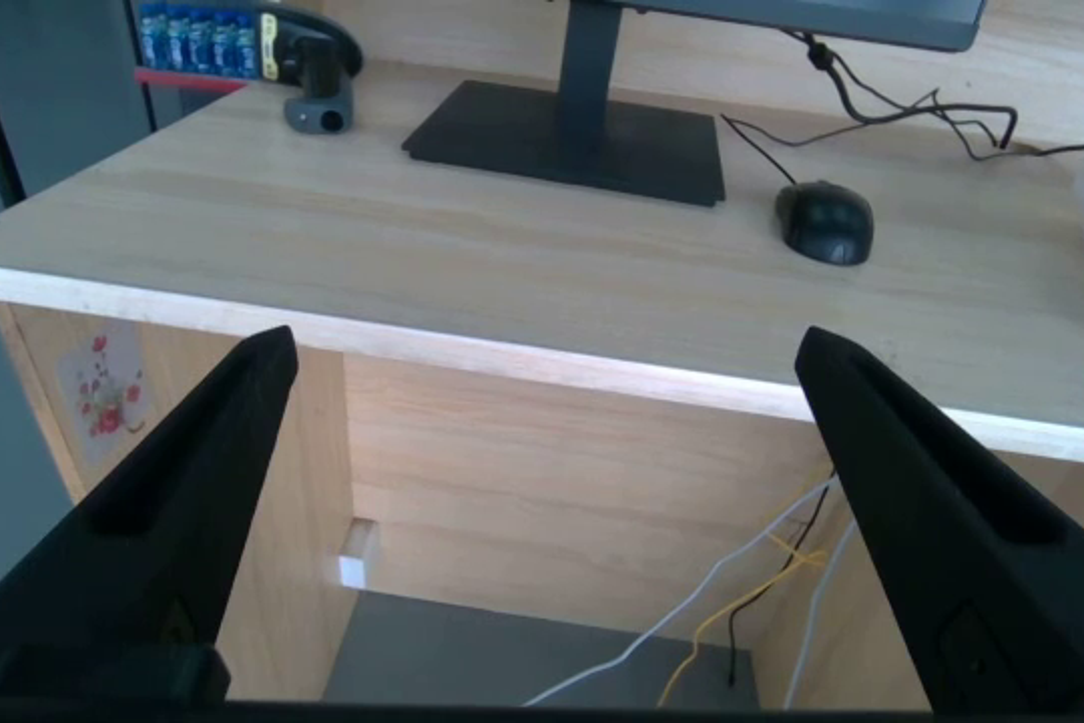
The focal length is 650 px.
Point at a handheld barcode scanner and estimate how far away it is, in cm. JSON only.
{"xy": [310, 51], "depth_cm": 49.2}
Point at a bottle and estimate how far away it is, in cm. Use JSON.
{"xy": [197, 41], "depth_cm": 146.8}
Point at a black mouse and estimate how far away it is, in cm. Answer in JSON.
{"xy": [822, 209], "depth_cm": 37.3}
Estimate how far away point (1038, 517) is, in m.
0.083
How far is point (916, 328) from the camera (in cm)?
32.0
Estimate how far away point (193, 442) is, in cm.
9.4
